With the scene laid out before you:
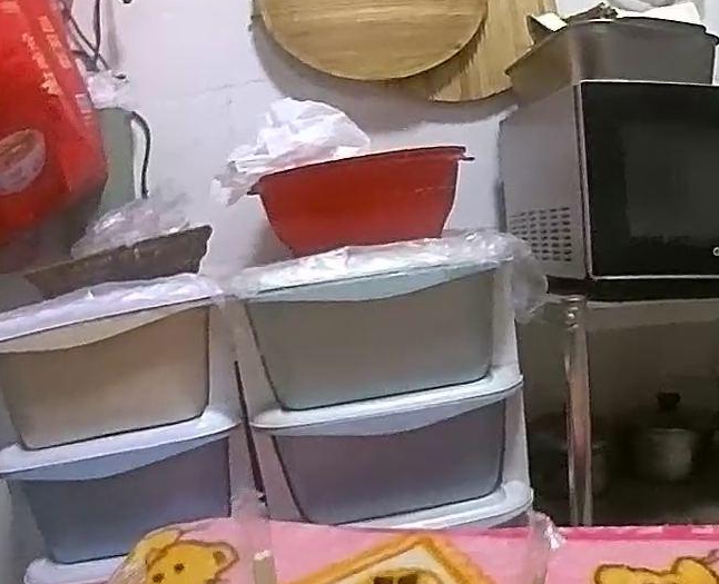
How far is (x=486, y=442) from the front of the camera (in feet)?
2.840

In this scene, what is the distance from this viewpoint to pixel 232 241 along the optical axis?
3.672ft

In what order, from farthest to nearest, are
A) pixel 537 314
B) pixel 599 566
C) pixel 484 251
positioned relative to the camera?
pixel 537 314 → pixel 484 251 → pixel 599 566

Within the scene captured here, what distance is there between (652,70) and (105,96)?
31.88 inches

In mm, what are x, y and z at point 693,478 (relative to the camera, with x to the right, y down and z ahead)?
(566, 301, 1029)

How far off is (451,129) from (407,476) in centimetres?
61.0

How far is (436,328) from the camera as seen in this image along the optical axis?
2.692 ft

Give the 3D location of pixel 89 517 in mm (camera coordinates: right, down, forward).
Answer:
(-368, 276, 827)

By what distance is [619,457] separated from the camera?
3.613 ft

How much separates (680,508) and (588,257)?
0.451 meters

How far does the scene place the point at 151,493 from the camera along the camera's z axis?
83.0 centimetres

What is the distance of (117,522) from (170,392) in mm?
189

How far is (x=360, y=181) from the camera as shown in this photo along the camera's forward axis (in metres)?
0.826

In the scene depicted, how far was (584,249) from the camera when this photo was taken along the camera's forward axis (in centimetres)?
83.5

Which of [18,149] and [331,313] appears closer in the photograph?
[331,313]

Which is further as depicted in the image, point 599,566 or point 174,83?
point 174,83

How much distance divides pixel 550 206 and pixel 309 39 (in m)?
0.488

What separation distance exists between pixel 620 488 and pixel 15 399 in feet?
3.094

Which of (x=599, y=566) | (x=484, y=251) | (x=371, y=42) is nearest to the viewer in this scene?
(x=599, y=566)

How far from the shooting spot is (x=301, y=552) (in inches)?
27.31

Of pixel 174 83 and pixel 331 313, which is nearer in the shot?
pixel 331 313

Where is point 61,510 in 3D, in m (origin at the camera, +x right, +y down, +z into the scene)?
(-0.408, 0.264, 0.825)

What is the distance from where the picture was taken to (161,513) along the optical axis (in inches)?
32.90
